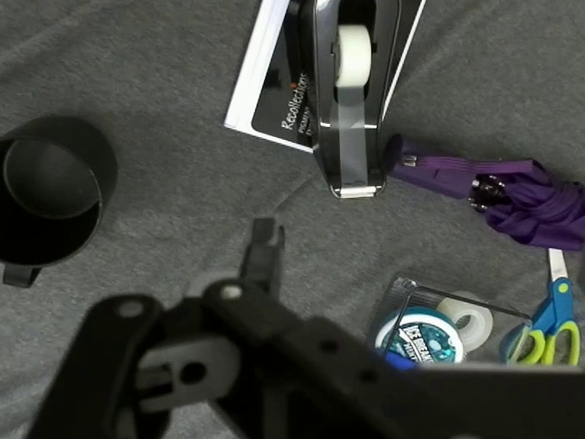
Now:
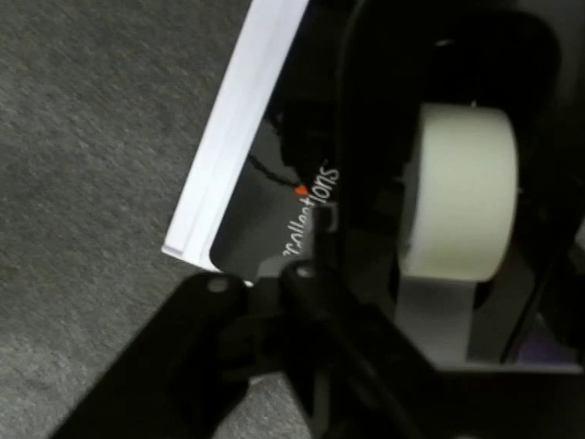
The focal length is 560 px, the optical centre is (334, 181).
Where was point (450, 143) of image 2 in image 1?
[359, 37]
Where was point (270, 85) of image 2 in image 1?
[270, 42]
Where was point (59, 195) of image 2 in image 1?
[165, 122]
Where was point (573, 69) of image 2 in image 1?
[393, 4]
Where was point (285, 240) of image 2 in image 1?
[288, 116]
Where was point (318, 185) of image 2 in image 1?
[299, 84]
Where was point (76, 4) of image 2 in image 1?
[167, 21]
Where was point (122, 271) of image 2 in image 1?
[203, 157]
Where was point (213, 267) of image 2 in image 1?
[253, 140]
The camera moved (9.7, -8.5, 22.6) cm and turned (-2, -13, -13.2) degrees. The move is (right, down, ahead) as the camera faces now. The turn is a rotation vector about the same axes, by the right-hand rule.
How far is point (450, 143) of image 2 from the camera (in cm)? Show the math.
Match in image 1: (359, 37)
Lens distortion: small
Corrected for the turn = (359, 37) rotated by (2, 13, 13.2) degrees = (527, 34)
Disparity in y = 34 - 143 = -109 px
Pixels from centre = 34 - 181 = -147 px
Depth = (focal length * move down - pixels from centre * move ahead) / disparity = (560 * (-8.5) - (-147) * 22.6) / (-109) = (-4760 - (-3322.2)) / (-109) = -1437.8 / (-109) = 13.2 cm
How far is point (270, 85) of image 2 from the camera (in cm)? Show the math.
Match in image 1: (270, 42)
Lens distortion: small
Corrected for the turn = (270, 42) rotated by (2, 13, 13.2) degrees = (433, 24)
Disparity in x = 433 - 270 = 163 px
Pixels from centre = 433 - 334 = 99 px
Depth = (focal length * move right - pixels from centre * move ahead) / disparity = (560 * 9.7 - 99 * 22.6) / 163 = (5432 - 2237.4) / 163 = 3194.6 / 163 = 19.6 cm
